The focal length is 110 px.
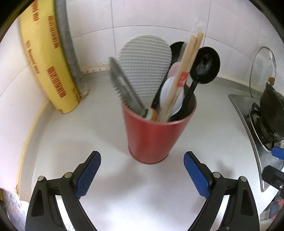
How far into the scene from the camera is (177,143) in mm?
194

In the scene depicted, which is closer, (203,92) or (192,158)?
(192,158)

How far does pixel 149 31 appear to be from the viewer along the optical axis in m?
0.24

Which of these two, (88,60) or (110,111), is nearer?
(110,111)

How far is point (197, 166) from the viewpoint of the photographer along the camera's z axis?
81 mm

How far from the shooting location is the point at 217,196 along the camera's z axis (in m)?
0.04

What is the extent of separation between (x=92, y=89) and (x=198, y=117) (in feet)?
0.97

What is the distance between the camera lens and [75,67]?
18.6 cm

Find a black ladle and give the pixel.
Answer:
[204, 66]

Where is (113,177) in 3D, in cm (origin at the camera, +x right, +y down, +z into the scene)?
(-4.5, 8.9, 15.6)

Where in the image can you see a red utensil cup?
[152,135]

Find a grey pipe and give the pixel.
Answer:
(68, 39)

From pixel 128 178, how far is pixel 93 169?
8.2 cm

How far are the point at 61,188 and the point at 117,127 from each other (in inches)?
6.54

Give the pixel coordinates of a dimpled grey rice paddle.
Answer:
(143,62)

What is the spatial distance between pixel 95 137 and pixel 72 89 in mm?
126

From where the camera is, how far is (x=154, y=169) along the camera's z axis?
0.17 m

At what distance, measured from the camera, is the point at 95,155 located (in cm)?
9.8

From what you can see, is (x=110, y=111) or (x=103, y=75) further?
(x=103, y=75)

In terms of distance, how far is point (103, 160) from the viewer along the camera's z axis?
0.567 ft

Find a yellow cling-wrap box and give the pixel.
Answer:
(46, 58)

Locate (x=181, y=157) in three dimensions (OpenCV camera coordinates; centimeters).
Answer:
(7.0, 6.2, 17.8)
